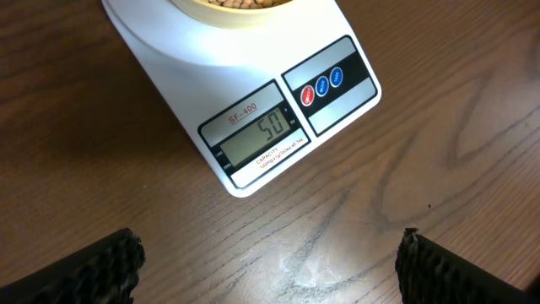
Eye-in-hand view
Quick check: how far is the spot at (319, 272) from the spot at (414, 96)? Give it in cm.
Approx. 17.8 cm
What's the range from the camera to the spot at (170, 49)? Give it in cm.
Approx. 17.2 cm
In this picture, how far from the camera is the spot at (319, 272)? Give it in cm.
Approx. 22.2 cm
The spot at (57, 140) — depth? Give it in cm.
Approx. 18.5 cm
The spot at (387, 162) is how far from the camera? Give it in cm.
Approx. 24.1 cm
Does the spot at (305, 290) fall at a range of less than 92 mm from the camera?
No
